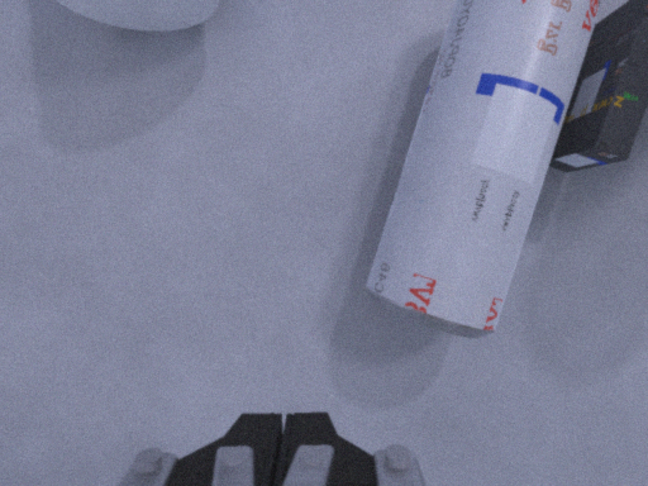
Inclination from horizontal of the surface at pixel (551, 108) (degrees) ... 29
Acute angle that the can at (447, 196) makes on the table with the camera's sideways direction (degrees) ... 73
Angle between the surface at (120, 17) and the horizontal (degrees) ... 90
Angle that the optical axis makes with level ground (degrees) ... 87
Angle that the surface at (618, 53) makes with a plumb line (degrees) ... 0
